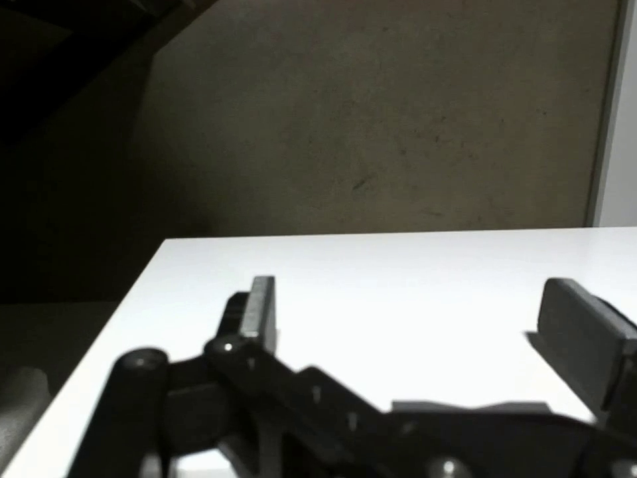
Please compare the spot at (463, 62) and the spot at (95, 280) and say which is nearer to the camera. Reply in plain English.
Answer: The spot at (463, 62) is the nearer one.
Depth reading at the spot at (183, 151)? Reply in plain English.
Answer: Roughly 90.8 centimetres.
Guess how far the spot at (234, 204) is from the lens. Reply in plain English.
Answer: 93.6 centimetres from the camera.
i need the depth for the spot at (537, 77)
Reply in plain English.
Answer: Looks like 82.1 centimetres.
How far away does the spot at (375, 147) sit from the point where this was shot? Reply in plain English.
Answer: It's about 88.4 centimetres away.
Distance of the spot at (548, 285) from the lens? Reply in plain English.
Answer: Maybe 15.9 centimetres.
